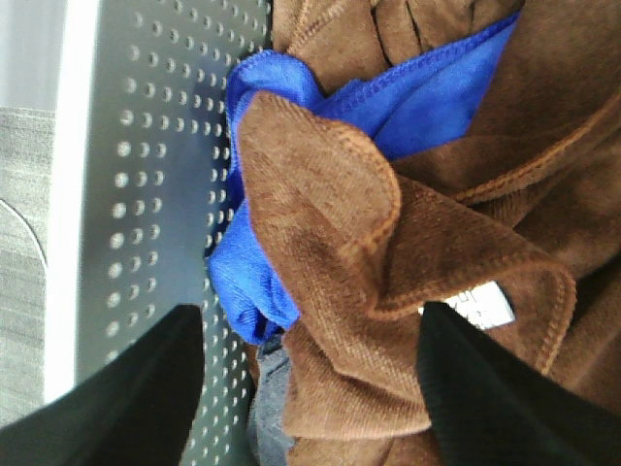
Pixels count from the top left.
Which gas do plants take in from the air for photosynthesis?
Carbon dioxide

Which is closer: the tangled blue cloth at (427,96), the towel at (329,244)?
the towel

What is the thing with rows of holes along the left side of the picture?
It is the side of a grey perforated basket or bin.

I'm checking: the perforated basket at (166,146) further than 7.7 centimeters from the camera? Reply YES or NO.
YES

Which sits further from the lens, point (367,147) or point (213,335)?
point (213,335)

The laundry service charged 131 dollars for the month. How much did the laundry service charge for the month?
131 dollars

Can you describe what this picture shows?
Crumpled brown and blue cloths lie in a grey container with small holes in its side, with two dark, blurry gripper fingers at the bottom of the view.

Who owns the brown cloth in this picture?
I can't tell from the photo who owns the brown cloth.

From where this photo was taken, how far away is point (146,144)?
16.7 centimeters

